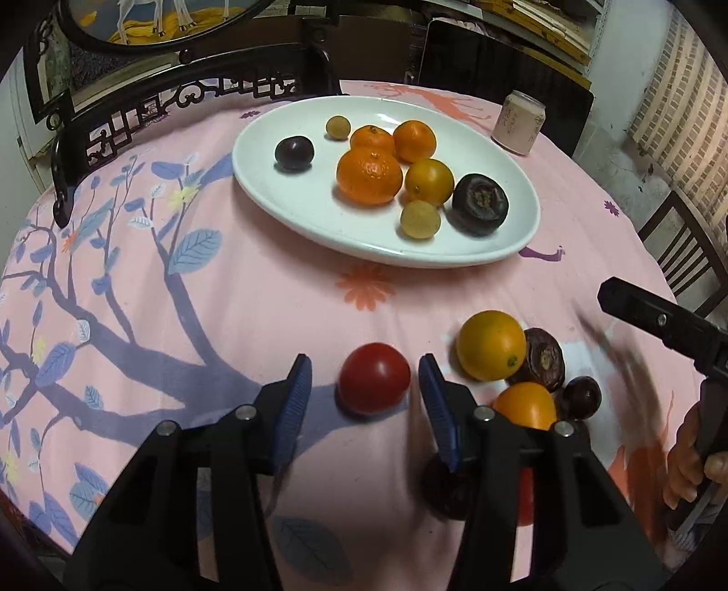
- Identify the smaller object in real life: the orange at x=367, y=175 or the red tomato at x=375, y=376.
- The red tomato
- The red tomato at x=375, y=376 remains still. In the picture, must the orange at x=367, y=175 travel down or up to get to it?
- Down
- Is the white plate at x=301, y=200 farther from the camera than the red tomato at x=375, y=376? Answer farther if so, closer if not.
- Farther
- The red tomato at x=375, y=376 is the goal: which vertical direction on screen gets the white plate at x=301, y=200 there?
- Down
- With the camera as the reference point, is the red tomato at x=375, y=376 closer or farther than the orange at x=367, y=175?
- Closer
